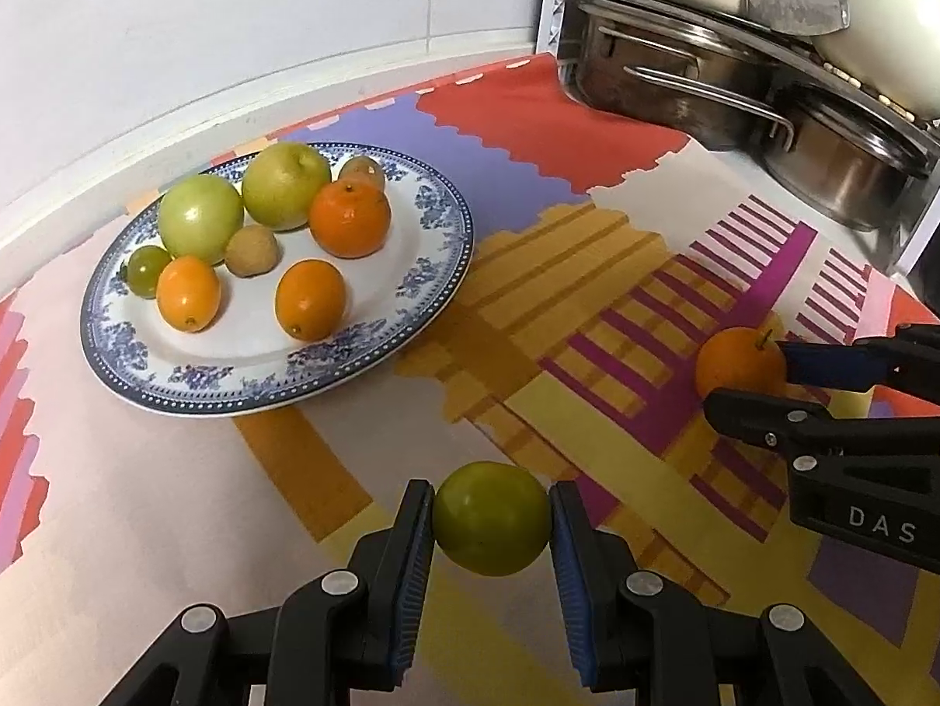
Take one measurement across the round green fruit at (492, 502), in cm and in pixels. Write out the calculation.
True size: about 2.8 cm
Edges: (492, 461), (492, 577)
Apparent size = 577 - 461 = 116 px
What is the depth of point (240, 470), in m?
0.158
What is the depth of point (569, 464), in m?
0.172
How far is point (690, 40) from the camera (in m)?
0.288
